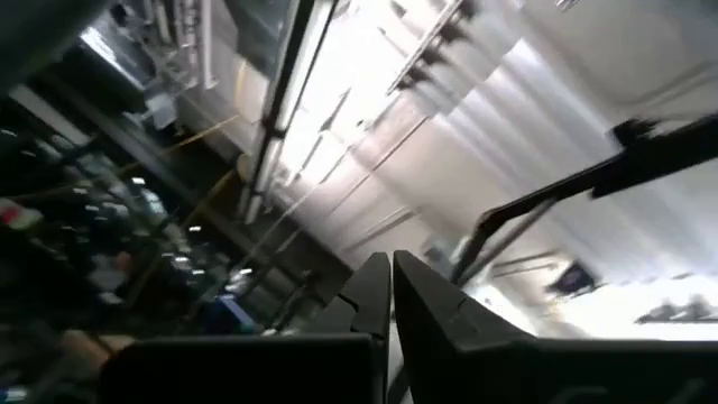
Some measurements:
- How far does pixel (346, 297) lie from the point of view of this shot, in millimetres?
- Close to 74 millimetres.
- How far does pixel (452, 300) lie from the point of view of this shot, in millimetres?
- Close to 73 millimetres.
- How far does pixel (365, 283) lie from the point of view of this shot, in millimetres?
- Close to 82 millimetres.
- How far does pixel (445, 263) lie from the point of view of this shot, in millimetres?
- Close to 3456 millimetres.
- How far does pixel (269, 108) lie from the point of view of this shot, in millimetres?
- Close to 2290 millimetres.
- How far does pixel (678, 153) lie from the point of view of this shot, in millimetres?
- Close to 588 millimetres.
